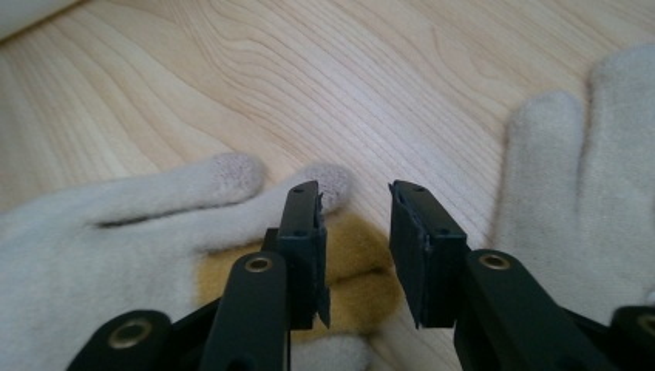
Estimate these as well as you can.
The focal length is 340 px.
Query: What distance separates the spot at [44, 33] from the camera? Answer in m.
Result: 0.189
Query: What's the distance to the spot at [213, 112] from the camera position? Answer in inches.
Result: 6.1
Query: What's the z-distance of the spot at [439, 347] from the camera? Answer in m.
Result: 0.110
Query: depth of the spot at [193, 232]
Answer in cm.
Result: 11.8
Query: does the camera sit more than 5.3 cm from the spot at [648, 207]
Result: Yes.
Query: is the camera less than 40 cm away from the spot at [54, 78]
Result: Yes.
